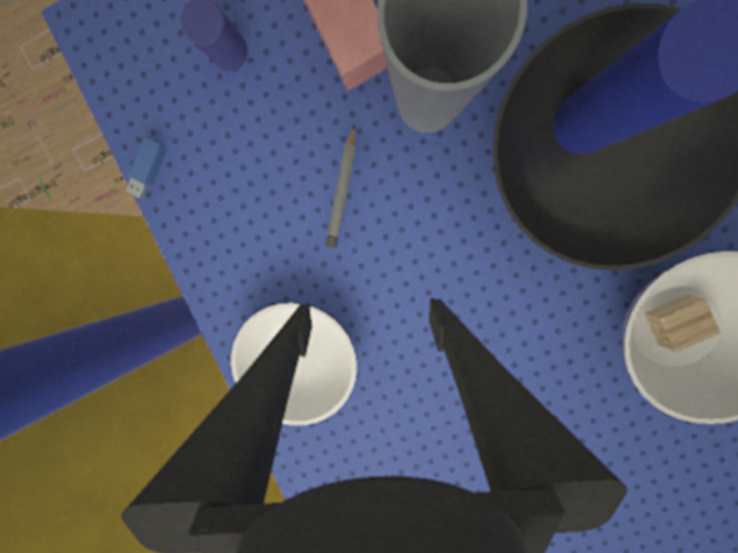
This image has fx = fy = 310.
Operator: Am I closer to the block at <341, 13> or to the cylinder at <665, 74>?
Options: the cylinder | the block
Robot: the cylinder
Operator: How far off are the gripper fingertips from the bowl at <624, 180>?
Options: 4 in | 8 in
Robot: 8 in
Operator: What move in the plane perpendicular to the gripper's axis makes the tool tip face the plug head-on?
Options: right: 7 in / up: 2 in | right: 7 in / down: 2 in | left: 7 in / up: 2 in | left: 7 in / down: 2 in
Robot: left: 7 in / up: 2 in
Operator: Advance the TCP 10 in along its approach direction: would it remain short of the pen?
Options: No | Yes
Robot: No
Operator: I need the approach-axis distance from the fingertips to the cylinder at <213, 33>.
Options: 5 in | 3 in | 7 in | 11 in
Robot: 5 in
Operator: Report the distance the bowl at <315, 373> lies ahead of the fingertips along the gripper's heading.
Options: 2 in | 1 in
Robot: 2 in
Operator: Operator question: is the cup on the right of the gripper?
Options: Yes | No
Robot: Yes
